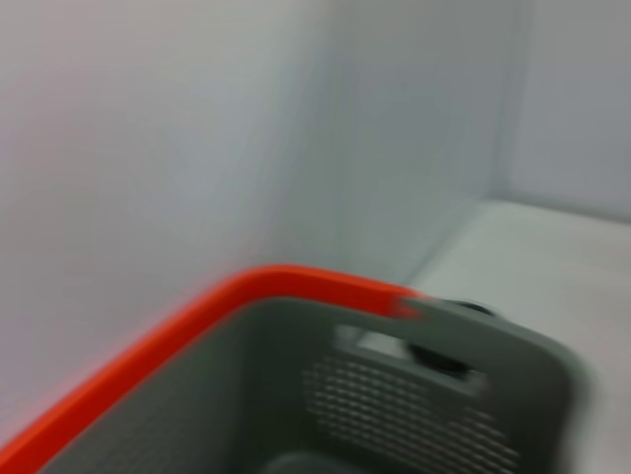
**Question:** Check whether the distance from the camera to the spot at 139,446 is below 60 cm. Return a boolean.
**Answer:** true

**Question:** Check whether the distance from the camera to the spot at 112,310 is below 50 cm. Return a boolean.
**Answer:** true

**Question:** Check whether the distance from the camera to the spot at 435,243 is below 100 cm. Return a boolean.
**Answer:** true

**Question:** Check whether the distance from the camera to the spot at 273,225 is below 30 cm. Return a boolean.
**Answer:** false

**Question:** Check whether the distance from the camera to the spot at 230,236 is below 80 cm. Return a boolean.
**Answer:** true

**Question:** Check whether the distance from the camera to the spot at 63,209 is below 20 cm. Return a boolean.
**Answer:** false

**Question:** Estimate the camera's range to the spot at 461,23.
**Answer:** ~66.0 cm

**Question:** How far off is the spot at 63,209 from the spot at 273,225?
**Answer:** ~18.6 cm

